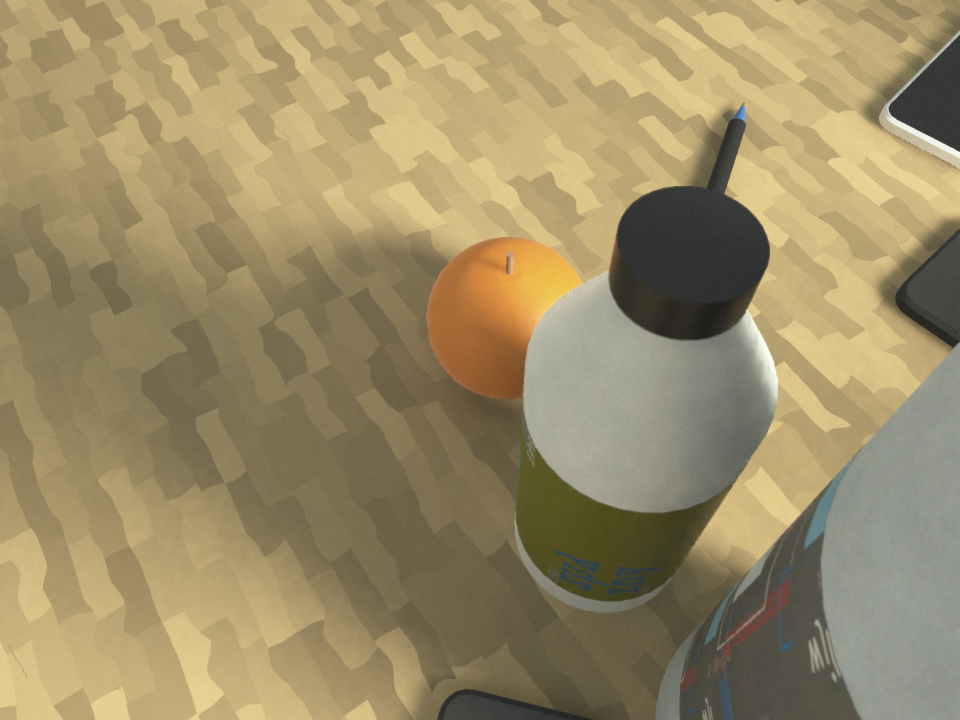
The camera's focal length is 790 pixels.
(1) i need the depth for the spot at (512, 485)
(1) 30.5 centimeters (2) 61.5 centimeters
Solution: 1
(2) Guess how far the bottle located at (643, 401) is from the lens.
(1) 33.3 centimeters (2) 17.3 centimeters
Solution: 2
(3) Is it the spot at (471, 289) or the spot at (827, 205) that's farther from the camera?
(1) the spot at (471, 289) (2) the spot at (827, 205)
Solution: 2
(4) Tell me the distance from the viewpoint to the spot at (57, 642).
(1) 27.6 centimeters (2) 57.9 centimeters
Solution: 1
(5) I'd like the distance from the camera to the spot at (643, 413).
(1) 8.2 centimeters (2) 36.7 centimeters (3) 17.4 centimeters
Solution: 3
